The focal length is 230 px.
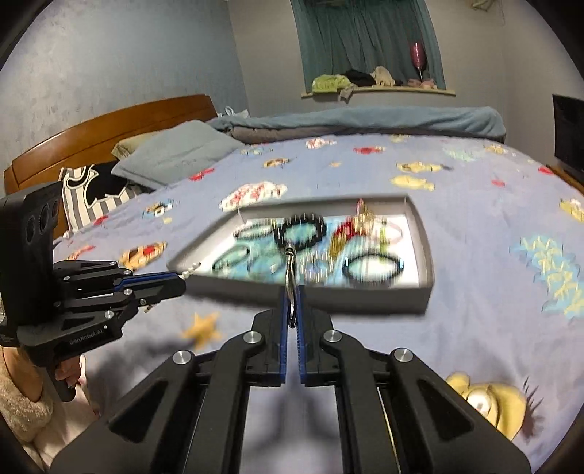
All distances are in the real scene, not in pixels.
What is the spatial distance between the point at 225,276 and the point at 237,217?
0.20 metres

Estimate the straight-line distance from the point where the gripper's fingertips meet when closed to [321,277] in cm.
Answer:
10.7

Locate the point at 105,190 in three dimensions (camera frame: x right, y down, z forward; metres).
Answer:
(-0.850, -0.225, 0.764)

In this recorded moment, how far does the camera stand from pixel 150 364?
174mm

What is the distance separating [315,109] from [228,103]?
902mm

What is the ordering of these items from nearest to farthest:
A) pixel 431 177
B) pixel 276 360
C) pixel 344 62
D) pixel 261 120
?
pixel 276 360 → pixel 431 177 → pixel 261 120 → pixel 344 62

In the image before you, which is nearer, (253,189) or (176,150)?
(253,189)

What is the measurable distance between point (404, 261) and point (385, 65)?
286.2 centimetres

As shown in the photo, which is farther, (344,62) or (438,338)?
(344,62)

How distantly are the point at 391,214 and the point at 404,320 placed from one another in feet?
0.62

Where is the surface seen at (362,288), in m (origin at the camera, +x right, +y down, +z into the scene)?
(0.056, 0.038, 0.160)

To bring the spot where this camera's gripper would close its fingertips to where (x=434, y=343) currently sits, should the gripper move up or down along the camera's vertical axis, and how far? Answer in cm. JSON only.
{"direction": "down", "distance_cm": 4.1}

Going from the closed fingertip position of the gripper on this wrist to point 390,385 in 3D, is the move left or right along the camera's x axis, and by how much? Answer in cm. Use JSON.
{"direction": "right", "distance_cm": 3.5}

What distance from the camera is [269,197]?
1.595ft

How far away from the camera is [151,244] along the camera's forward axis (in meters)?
0.40

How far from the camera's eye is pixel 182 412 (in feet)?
0.15

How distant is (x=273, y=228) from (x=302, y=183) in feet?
0.70

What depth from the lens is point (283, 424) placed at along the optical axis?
0.378ft

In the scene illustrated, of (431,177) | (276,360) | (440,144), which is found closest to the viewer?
(276,360)

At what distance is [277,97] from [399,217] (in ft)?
7.82

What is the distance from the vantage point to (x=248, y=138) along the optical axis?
1.26m

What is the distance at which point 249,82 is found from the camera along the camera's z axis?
6.812ft

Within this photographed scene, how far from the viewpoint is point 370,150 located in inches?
28.03

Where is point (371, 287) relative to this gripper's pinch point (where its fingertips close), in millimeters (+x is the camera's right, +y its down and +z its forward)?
(61, 0, 29)

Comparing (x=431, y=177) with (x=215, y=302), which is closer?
(x=215, y=302)

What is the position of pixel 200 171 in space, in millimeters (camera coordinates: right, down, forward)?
(-372, -282, 863)

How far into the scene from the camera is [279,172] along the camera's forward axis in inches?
25.54
